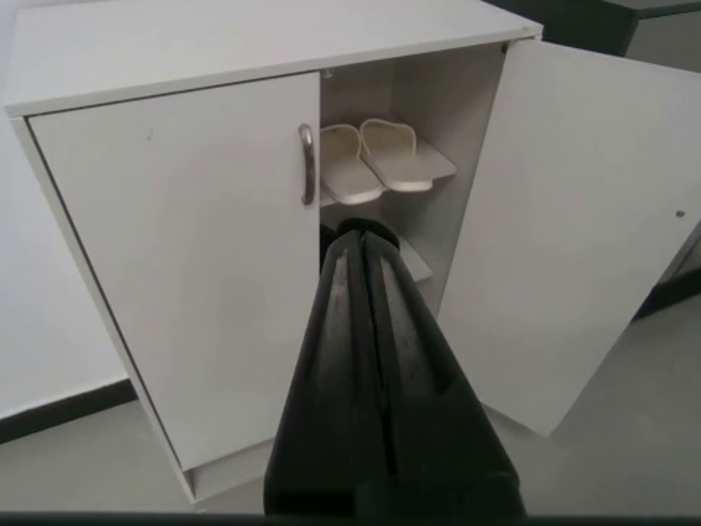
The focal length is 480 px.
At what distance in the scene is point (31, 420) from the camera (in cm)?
88.2

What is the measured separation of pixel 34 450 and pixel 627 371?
50.66 inches

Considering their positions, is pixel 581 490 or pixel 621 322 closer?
pixel 621 322

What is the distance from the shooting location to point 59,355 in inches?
32.63

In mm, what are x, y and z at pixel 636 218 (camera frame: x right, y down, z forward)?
(317, -49, 548)

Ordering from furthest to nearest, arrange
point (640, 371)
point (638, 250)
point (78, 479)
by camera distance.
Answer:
point (640, 371) > point (78, 479) > point (638, 250)

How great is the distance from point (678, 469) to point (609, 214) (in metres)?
0.74

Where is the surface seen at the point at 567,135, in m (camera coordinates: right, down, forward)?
(0.237, -0.140, 0.539)

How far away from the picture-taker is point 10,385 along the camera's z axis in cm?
82.3

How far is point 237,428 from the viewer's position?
71.7 cm

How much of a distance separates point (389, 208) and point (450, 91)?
0.972 feet

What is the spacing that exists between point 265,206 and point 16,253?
1.507 feet

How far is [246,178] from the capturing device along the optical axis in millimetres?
452

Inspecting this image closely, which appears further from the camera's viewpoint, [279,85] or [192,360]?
[192,360]

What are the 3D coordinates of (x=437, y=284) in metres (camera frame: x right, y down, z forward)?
(0.146, 0.036, 0.818)

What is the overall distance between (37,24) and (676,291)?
1.44m

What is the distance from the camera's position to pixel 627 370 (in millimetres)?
1145

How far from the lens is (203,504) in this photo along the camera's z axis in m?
0.82

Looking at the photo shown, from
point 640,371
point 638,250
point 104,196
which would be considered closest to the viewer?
point 104,196

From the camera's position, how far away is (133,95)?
0.36 m

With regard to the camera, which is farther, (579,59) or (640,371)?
(640,371)

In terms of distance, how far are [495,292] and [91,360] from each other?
2.401 ft

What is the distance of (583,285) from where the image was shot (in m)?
0.63
